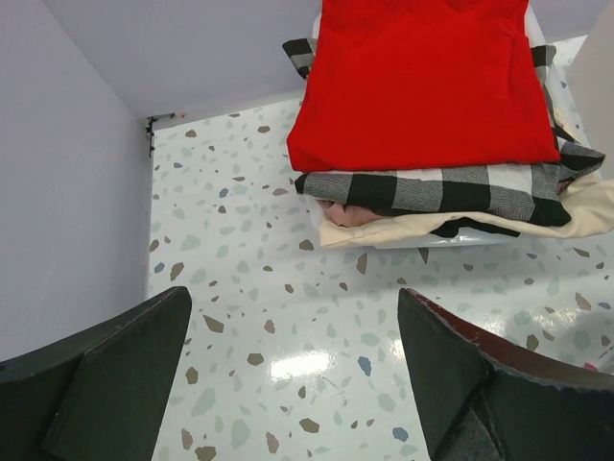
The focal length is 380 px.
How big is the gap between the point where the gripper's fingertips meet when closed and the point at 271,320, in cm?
30.5

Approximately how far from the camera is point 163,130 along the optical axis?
58.9 cm

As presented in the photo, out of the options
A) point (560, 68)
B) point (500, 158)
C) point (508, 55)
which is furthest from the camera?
point (560, 68)

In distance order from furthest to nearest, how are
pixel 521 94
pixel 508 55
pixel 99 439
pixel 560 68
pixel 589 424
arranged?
pixel 560 68, pixel 508 55, pixel 521 94, pixel 99 439, pixel 589 424

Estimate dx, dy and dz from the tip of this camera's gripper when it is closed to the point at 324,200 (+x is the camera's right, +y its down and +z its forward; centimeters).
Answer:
(1.9, -5.6, 20.8)

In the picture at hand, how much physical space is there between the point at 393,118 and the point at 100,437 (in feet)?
1.161

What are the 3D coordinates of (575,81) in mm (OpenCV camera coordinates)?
(355, -206, 501)

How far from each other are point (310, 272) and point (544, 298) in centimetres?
26.4

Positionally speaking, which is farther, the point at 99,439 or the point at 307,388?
the point at 307,388

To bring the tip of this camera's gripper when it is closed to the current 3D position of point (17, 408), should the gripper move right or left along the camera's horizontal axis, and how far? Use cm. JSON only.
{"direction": "left", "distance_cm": 4.0}

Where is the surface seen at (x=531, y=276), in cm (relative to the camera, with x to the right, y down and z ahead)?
(24.6, 4.8, 41.9)

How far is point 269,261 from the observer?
1.545 feet

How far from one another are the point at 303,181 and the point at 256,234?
17.3 cm

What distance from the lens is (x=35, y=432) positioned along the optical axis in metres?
0.064

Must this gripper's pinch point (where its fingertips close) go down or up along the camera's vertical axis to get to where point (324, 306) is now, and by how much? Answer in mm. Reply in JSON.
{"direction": "down", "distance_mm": 61}

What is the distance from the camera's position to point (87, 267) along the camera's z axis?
43.3 cm

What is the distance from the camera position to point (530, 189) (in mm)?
321

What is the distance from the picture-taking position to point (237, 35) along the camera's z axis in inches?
20.17

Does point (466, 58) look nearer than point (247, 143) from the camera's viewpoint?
Yes

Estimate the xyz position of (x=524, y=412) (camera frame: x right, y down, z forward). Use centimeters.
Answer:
(3.5, 3.0, 6.2)

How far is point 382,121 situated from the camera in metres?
0.373

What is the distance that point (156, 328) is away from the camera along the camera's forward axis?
0.115 meters

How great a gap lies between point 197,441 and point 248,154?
37.0cm

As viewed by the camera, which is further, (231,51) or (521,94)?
(231,51)

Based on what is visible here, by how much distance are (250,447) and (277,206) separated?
0.929 feet

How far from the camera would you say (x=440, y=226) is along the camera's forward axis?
0.326 m

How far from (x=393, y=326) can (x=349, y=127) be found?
221mm
